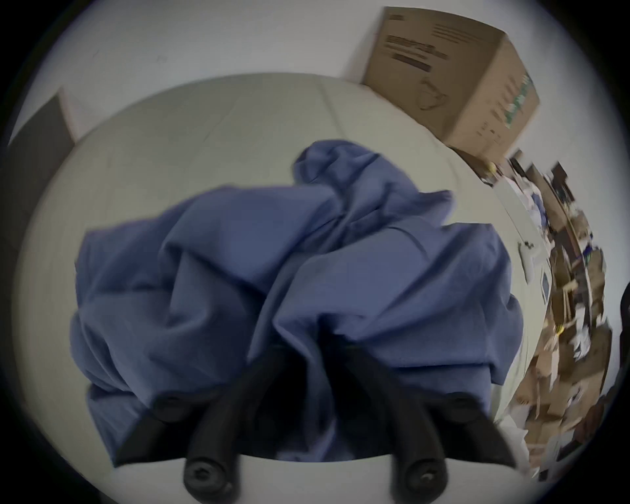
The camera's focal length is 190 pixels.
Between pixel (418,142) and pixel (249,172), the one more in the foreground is pixel (249,172).
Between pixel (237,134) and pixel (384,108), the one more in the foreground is pixel (237,134).
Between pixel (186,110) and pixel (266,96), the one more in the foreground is pixel (186,110).
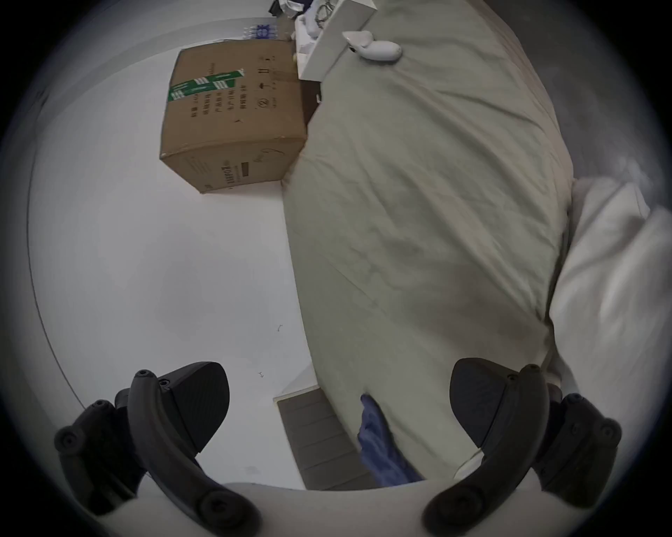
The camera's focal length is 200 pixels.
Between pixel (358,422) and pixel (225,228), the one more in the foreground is pixel (358,422).
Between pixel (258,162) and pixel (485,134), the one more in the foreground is pixel (485,134).
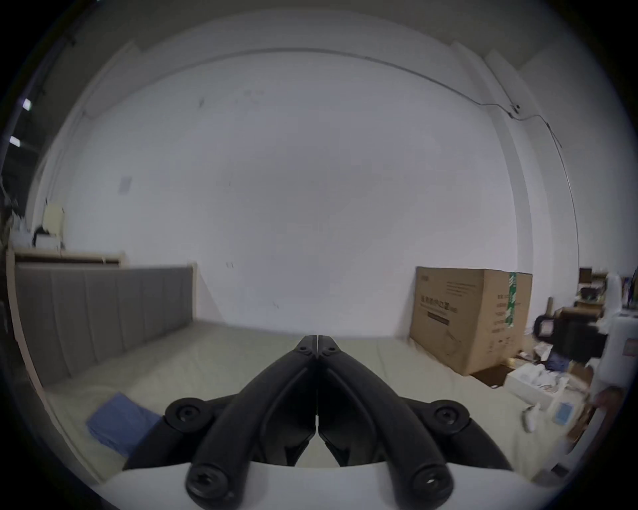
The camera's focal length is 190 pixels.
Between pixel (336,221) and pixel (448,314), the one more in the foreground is pixel (448,314).
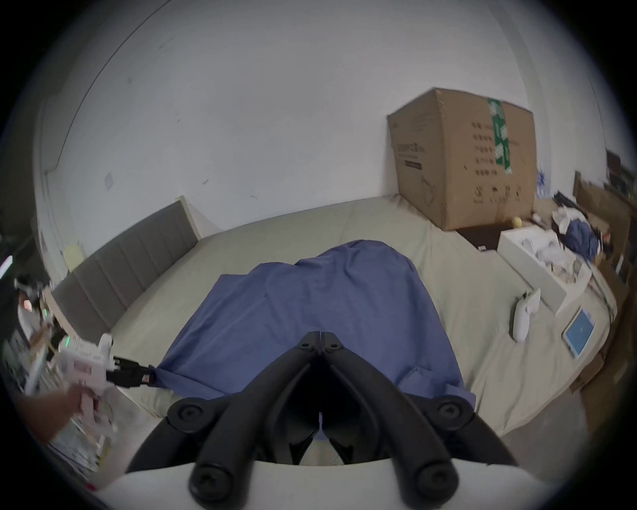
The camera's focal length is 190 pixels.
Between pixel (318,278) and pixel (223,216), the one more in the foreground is pixel (318,278).
